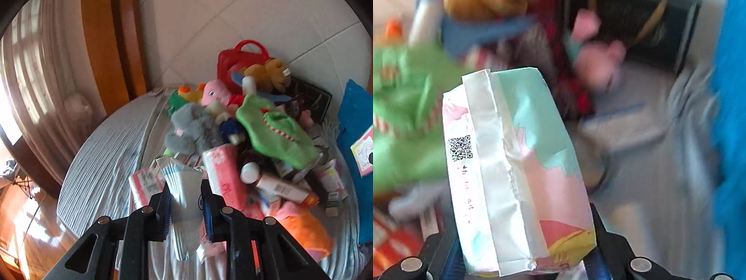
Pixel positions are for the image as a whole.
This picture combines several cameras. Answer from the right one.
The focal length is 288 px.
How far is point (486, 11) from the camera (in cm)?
43.4
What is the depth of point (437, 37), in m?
0.418
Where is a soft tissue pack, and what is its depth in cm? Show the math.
Position in the image: (516, 171)
Edges: (450, 183), (577, 161)
Span in the image = sqrt((577 - 450)^2 + (183 - 161)^2) = 129 px
Real span ≈ 4.3 cm
Depth = focal length * real span / span in the image = 288 * 4.3 / 129 = 9.6 cm
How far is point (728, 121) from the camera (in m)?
0.252
